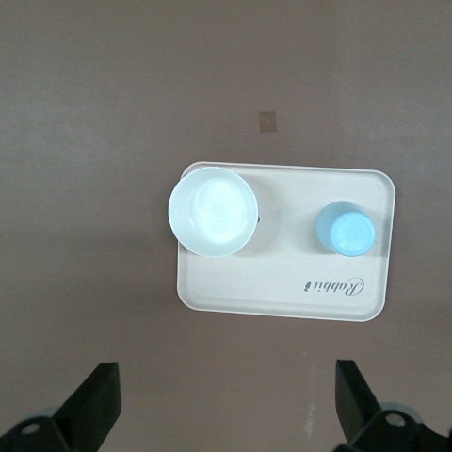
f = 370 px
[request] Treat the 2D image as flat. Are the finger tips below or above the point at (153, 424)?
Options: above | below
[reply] above
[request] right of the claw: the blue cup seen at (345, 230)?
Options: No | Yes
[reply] Yes
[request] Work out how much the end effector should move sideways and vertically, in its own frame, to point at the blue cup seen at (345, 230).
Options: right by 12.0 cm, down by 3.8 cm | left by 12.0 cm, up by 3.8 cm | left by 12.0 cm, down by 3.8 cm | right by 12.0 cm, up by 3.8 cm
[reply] right by 12.0 cm, up by 3.8 cm
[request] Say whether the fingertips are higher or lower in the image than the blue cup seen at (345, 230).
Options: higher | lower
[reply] lower
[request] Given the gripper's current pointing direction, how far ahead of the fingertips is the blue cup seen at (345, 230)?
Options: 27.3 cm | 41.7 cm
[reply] 27.3 cm
